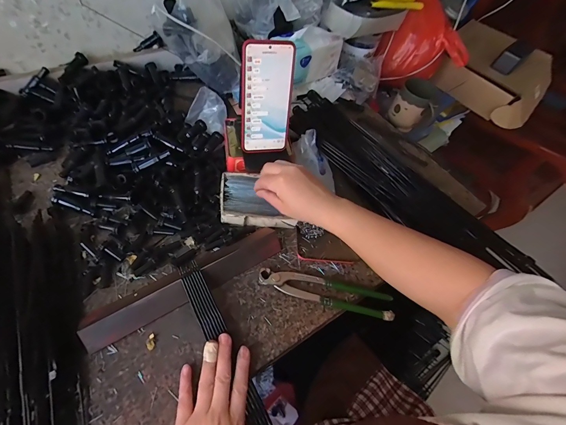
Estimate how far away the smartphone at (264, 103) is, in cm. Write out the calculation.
Edge pixels: (269, 39), (264, 151)
Actual size parallel to the image plane ≈ 17.4 cm
Size in pixels = √((269 - 264)² + (151 - 39)²) = 112 px
Focal length ≈ 280 px
Depth = focal length · actual size / size in pixels = 280 · 17.4 / 112 = 43.5 cm
